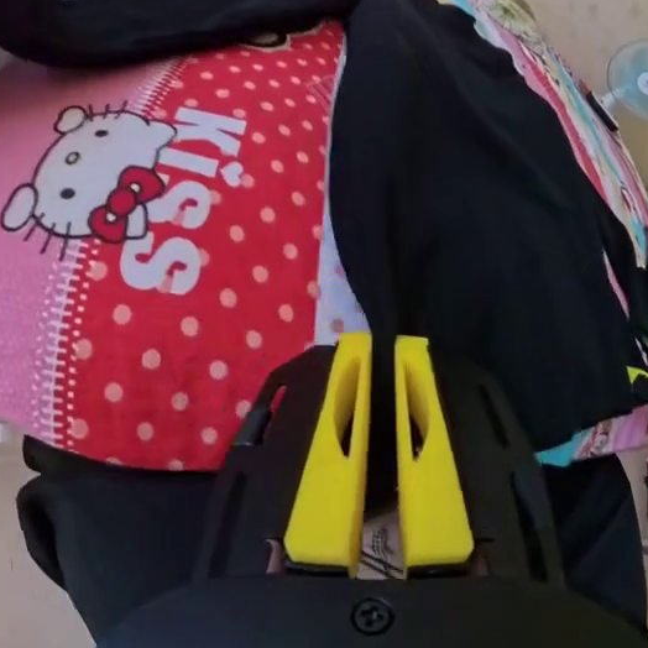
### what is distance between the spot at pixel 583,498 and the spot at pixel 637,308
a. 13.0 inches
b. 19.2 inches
a. 13.0 inches

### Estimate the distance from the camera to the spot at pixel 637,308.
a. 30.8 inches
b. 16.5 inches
b. 16.5 inches

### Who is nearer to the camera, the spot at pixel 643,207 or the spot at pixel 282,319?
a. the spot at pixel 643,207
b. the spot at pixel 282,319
b. the spot at pixel 282,319

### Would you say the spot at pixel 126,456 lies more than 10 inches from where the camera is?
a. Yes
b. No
b. No

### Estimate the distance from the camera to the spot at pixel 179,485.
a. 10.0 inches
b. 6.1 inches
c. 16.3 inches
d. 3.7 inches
b. 6.1 inches

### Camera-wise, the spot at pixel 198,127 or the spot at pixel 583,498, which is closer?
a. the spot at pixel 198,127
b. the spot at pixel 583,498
a. the spot at pixel 198,127

